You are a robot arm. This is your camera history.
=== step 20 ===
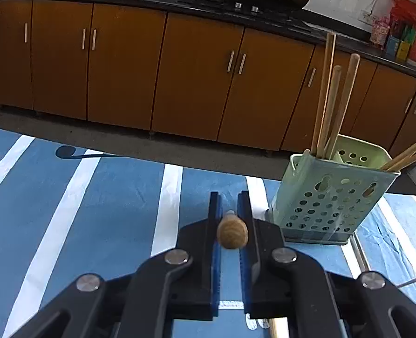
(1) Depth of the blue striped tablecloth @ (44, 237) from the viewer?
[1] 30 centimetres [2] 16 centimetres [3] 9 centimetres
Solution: 1
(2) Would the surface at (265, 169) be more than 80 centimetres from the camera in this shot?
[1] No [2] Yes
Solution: 2
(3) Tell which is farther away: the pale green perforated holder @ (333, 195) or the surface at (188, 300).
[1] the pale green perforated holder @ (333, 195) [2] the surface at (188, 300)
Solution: 1
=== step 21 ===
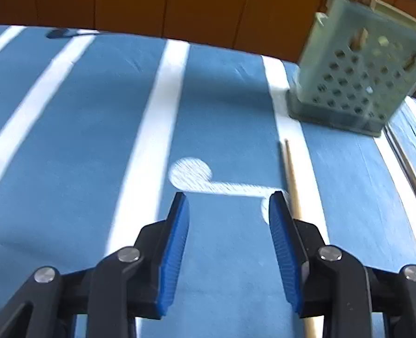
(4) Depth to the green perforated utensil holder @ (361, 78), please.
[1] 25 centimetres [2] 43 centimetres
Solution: 1
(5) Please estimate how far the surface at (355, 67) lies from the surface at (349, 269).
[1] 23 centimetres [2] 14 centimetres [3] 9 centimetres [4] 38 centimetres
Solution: 1
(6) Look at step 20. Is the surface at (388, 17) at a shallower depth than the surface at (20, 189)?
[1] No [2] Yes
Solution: 1
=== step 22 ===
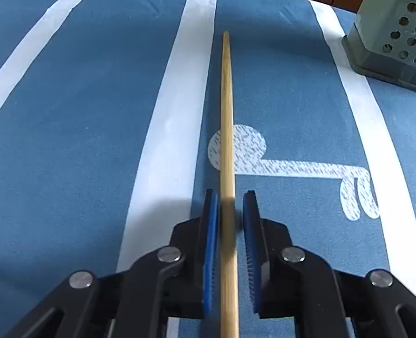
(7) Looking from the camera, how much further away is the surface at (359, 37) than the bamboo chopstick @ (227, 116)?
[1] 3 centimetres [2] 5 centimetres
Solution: 2
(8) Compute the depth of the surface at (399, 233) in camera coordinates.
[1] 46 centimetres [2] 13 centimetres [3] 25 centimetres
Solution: 2
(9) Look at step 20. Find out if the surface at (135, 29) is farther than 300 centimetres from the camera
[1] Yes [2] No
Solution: 2
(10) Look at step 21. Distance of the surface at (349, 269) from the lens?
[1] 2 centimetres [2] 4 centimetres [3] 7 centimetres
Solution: 3
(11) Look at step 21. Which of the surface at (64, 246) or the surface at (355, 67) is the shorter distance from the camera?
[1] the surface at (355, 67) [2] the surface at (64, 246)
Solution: 2
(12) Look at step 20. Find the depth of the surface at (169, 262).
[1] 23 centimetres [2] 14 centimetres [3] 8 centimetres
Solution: 3
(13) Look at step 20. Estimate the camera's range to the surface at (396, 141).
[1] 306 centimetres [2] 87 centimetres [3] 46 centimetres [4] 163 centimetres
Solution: 4
